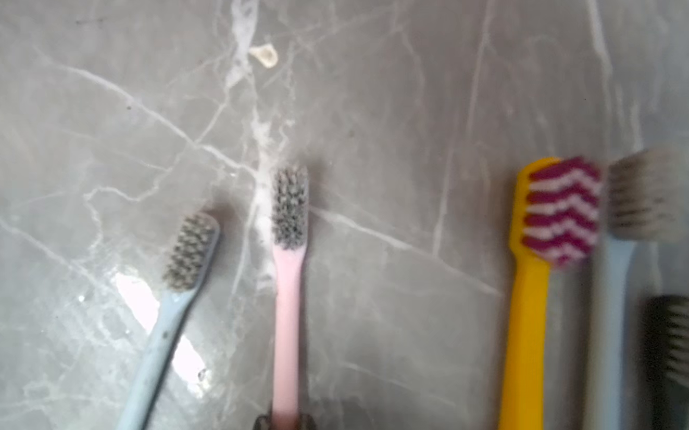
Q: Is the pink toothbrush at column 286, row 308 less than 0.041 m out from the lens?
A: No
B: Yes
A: A
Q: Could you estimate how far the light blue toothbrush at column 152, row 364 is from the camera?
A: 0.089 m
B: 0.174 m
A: A
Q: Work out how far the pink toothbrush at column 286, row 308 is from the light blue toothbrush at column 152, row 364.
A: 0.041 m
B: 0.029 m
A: A
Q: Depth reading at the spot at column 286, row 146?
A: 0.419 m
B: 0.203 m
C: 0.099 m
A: C
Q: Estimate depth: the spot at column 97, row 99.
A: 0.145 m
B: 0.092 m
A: B
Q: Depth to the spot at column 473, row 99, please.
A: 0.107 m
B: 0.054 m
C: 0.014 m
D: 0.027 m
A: A
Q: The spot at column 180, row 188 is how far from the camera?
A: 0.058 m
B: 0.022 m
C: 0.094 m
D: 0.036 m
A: C
